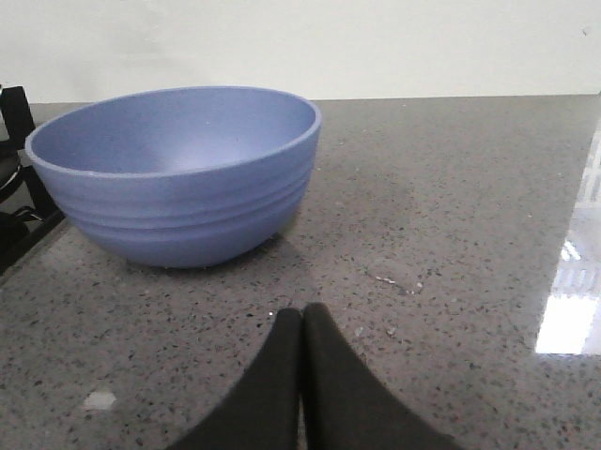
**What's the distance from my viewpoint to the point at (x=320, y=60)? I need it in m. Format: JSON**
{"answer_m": 0.540}

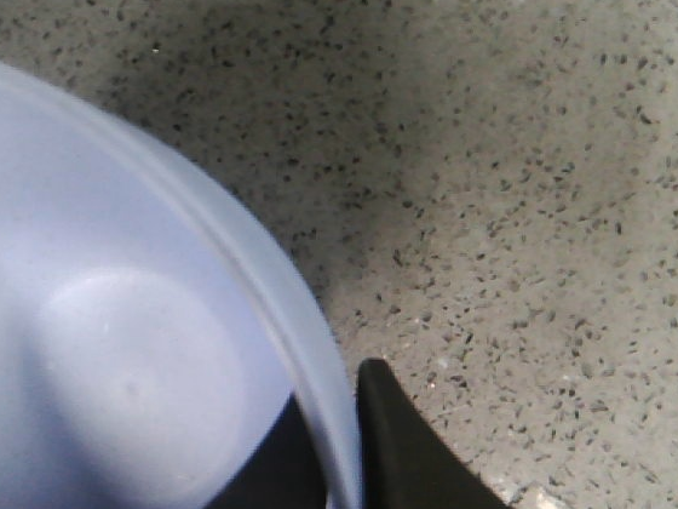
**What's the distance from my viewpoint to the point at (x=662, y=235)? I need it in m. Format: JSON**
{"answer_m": 0.155}

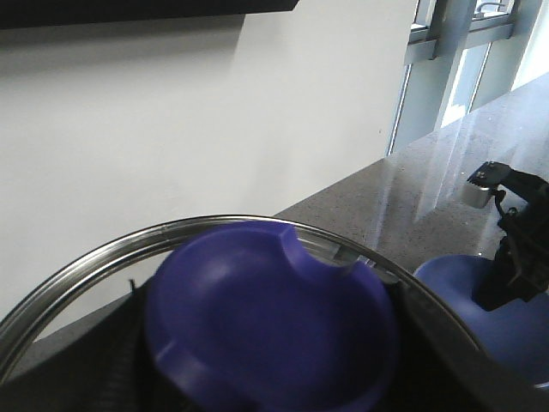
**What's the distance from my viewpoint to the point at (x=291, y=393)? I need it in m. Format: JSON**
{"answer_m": 0.084}

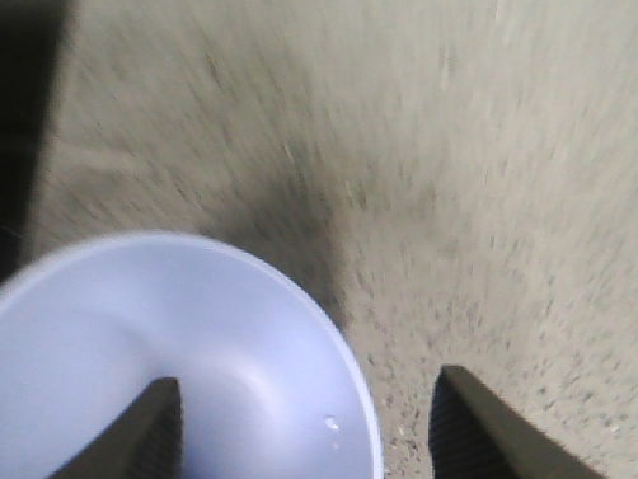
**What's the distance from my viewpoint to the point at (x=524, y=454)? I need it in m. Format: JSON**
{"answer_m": 0.083}

